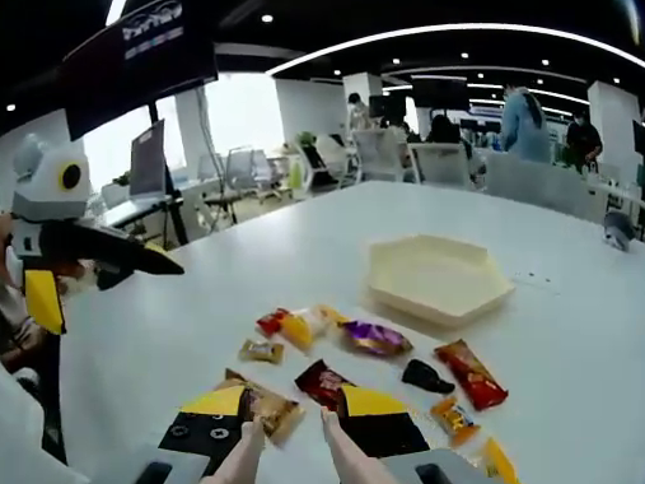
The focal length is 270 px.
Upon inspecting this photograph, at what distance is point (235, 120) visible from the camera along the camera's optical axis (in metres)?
4.65

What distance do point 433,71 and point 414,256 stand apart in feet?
20.86

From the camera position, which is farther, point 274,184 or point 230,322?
point 274,184

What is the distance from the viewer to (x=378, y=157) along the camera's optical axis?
7.312ft

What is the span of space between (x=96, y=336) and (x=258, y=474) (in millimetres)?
327

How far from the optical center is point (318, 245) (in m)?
0.52

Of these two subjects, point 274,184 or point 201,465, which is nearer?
point 201,465

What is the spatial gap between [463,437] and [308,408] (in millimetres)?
132

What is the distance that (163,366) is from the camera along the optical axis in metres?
0.24

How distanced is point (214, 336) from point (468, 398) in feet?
0.92

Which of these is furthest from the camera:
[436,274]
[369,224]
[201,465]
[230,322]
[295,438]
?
[369,224]

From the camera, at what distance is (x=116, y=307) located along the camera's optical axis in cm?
35.1

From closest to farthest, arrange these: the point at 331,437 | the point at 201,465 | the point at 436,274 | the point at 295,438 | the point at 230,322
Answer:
the point at 201,465
the point at 331,437
the point at 295,438
the point at 230,322
the point at 436,274

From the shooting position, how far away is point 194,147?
165.70 inches

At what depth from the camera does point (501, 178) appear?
0.86 metres

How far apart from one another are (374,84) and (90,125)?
20.469ft

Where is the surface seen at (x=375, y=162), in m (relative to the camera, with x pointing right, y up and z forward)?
(0.476, 0.699, 2.270)

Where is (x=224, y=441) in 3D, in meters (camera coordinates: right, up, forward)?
(-0.025, -0.054, 0.055)

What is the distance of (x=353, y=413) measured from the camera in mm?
81

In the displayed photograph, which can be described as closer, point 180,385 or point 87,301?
point 180,385

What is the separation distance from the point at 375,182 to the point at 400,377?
0.97 metres

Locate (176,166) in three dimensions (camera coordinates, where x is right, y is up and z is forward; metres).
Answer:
(-2.481, 1.364, 4.044)

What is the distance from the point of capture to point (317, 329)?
273 mm
